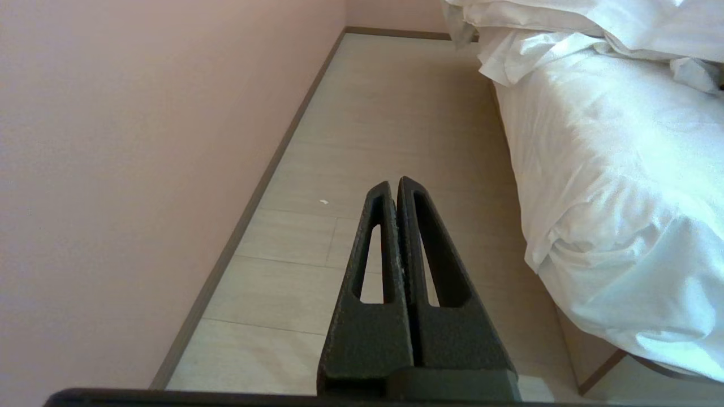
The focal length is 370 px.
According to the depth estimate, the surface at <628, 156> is 456 millimetres from the camera.
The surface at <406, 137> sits 1405 millimetres from the camera.
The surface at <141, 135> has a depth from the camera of 600 millimetres.
